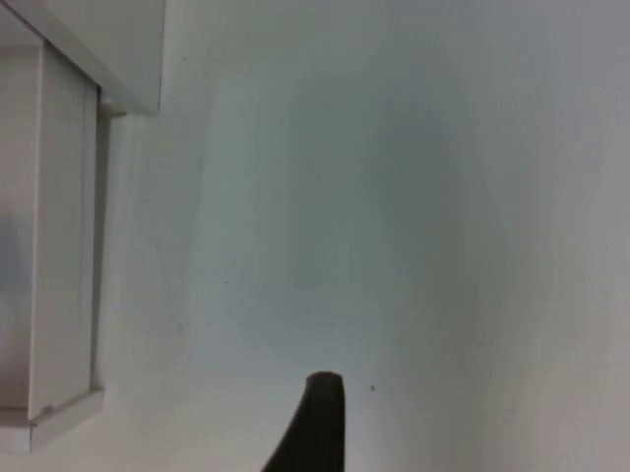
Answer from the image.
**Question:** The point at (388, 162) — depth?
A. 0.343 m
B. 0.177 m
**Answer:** A

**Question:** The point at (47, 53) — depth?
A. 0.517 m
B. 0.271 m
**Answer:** B

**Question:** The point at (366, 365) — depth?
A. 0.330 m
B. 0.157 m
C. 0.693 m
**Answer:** A

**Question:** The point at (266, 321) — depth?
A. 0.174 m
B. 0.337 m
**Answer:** B

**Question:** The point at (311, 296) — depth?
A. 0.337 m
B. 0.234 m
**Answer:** A

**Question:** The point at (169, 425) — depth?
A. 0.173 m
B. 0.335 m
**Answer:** B

